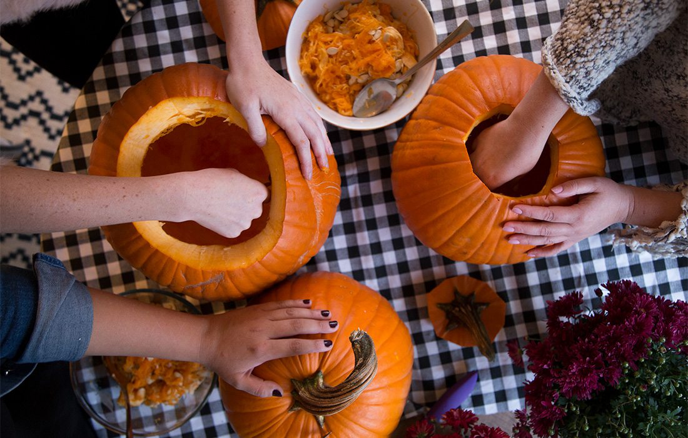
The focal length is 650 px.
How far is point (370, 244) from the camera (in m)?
0.923
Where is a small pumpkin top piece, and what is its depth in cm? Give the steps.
Location: (466, 313)
Opposite edges: (435, 287), (495, 336)
Apparent size = √((495 - 435)² + (336 - 287)²) = 77 px
Physical size ≈ 10.7 cm
Distance from the camera = focal length · physical size / apparent size = 650 · 10.7 / 77 = 90.3 cm
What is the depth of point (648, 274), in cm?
90.9
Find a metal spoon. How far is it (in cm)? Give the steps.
Location: (388, 87)
Opposite edges: (353, 115), (470, 25)
Apparent size = √((470 - 353)² + (115 - 25)²) = 148 px
Physical size ≈ 18.8 cm
Distance from the camera = focal length · physical size / apparent size = 650 · 18.8 / 148 = 82.6 cm
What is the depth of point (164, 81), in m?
0.762
